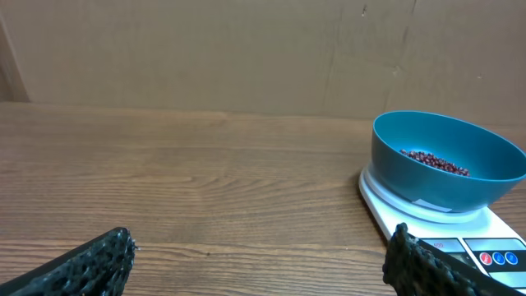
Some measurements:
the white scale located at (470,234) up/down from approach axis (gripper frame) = down by 14.8 centimetres
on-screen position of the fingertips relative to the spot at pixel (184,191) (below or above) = below
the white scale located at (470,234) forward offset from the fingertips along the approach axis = 15.7 centimetres
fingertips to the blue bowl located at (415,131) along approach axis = 30.3 centimetres
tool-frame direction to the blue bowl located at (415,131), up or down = down
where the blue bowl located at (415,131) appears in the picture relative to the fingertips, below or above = above
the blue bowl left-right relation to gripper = right
